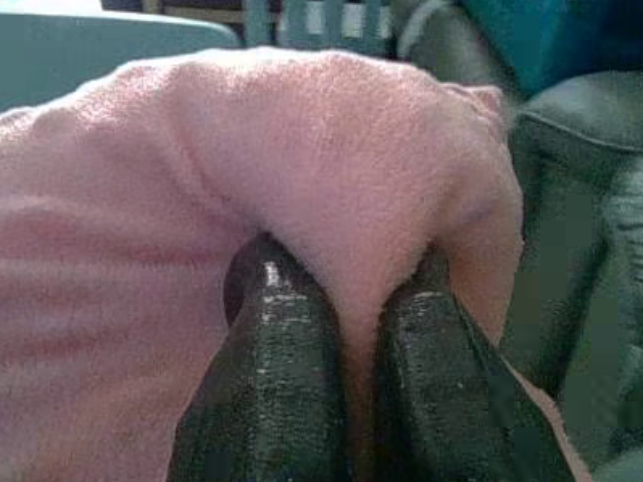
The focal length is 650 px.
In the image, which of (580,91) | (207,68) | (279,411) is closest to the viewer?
(279,411)

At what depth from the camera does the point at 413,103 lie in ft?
0.296

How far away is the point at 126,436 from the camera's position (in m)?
0.093

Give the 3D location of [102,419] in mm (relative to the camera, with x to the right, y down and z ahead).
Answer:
(-32, 26, 95)

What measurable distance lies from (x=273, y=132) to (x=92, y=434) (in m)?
0.050

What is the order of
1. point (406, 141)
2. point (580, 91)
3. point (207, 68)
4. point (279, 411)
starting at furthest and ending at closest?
1. point (580, 91)
2. point (207, 68)
3. point (406, 141)
4. point (279, 411)

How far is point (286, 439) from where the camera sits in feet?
0.197

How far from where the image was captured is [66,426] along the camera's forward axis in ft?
0.309

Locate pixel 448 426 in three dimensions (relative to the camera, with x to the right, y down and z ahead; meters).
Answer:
(0.012, 0.017, 0.063)

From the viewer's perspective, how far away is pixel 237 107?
0.322 ft

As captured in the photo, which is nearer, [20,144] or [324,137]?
[324,137]

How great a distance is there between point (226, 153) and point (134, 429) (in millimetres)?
42

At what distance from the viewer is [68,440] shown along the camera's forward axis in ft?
0.304

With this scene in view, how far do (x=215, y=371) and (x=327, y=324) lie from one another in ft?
0.043

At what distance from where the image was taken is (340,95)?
91 millimetres

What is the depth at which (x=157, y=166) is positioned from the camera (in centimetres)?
10.8

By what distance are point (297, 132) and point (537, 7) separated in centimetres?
96.1

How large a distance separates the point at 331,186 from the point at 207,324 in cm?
3.4

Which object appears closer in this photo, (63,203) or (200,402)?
(200,402)

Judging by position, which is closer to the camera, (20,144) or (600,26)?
(20,144)

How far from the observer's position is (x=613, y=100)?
0.761m

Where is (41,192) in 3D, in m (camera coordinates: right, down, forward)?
(-0.050, -0.009, 0.115)
